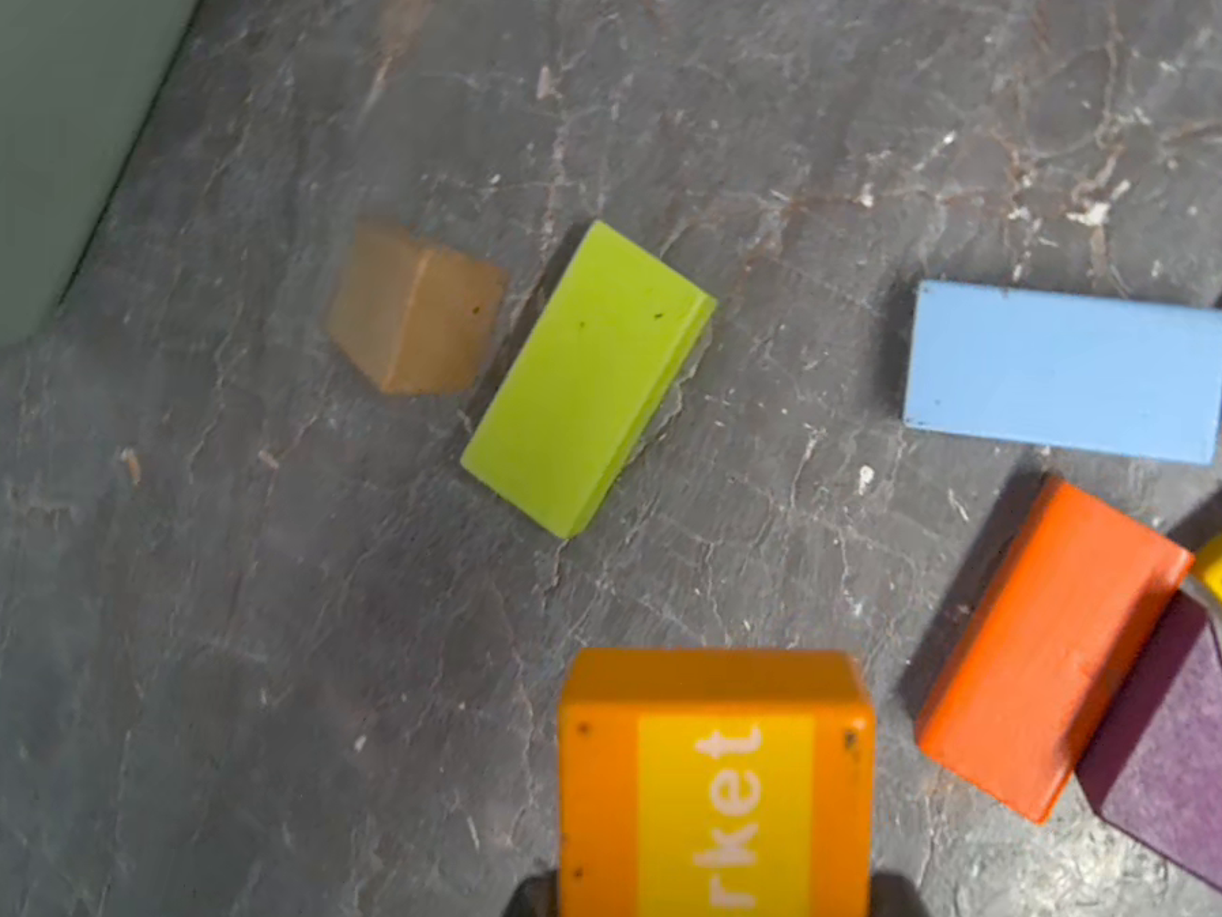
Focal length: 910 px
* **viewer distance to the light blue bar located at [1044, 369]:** 7.2 inches.
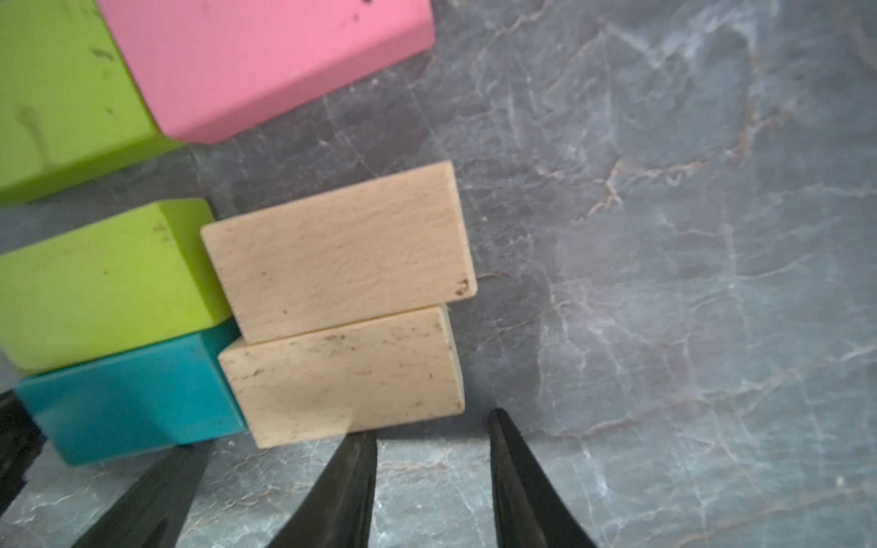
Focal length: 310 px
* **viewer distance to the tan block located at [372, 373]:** 3.1 inches.
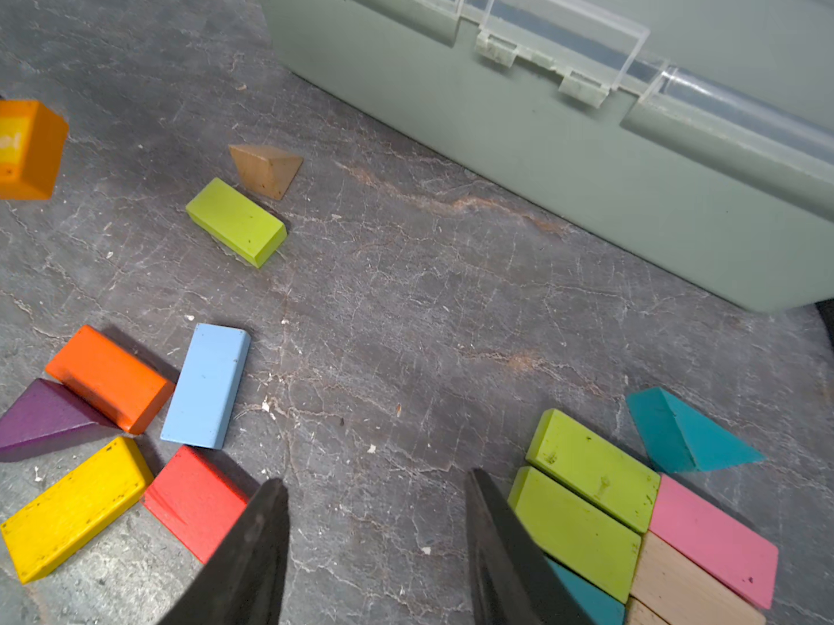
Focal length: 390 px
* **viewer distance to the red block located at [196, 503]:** 7.4 inches.
